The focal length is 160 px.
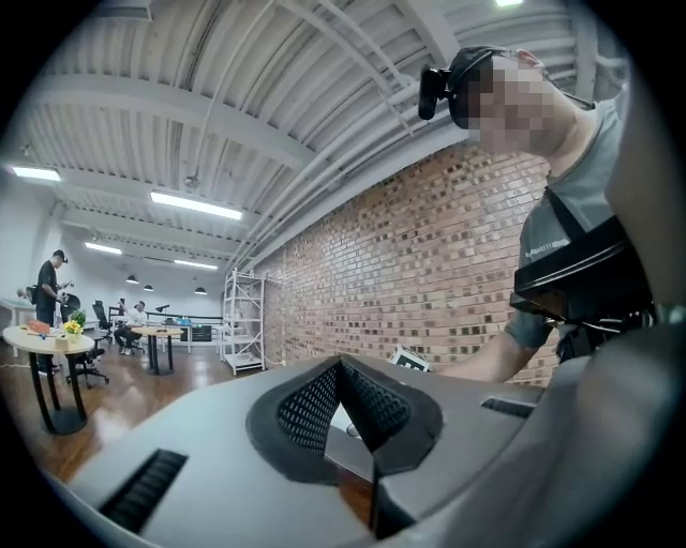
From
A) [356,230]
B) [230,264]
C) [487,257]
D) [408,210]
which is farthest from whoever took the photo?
[230,264]

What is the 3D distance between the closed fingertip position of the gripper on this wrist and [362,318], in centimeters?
136.2

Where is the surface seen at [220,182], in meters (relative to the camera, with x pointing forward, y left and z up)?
(1.909, 1.864, 1.361)

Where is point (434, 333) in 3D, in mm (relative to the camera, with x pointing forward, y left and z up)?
(975, -619, -418)

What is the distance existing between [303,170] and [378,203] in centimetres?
86.4

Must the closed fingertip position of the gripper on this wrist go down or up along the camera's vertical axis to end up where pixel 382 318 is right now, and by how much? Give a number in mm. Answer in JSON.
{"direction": "down", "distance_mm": 328}

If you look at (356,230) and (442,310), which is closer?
(442,310)

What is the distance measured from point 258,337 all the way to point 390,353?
289.8 cm

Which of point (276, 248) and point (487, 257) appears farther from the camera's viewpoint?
point (276, 248)

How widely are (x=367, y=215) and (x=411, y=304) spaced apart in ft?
3.097

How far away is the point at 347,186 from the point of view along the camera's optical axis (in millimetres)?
1816

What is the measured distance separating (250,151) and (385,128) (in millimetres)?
1602

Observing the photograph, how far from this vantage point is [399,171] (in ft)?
4.399

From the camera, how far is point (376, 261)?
1.394m

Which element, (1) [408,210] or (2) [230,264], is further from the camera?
(2) [230,264]

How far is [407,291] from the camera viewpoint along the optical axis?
1163mm

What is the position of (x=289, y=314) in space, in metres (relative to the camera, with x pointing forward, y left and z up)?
(2.312, 0.802, -0.632)

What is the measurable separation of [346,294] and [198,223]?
144.54 inches

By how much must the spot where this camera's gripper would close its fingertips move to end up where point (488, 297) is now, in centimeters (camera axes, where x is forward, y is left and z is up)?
(67.2, -86.9, -9.8)

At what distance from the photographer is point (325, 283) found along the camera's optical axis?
183.7 cm

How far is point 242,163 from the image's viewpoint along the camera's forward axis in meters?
1.691

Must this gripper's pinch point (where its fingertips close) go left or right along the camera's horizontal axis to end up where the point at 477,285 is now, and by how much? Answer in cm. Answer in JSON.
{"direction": "right", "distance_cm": 82.5}

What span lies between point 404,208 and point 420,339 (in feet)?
3.456

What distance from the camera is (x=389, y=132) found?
1250 mm

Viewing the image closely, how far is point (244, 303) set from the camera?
4.060 metres

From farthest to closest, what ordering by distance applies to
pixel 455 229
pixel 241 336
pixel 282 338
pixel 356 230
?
1. pixel 241 336
2. pixel 282 338
3. pixel 356 230
4. pixel 455 229

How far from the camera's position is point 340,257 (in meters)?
1.726
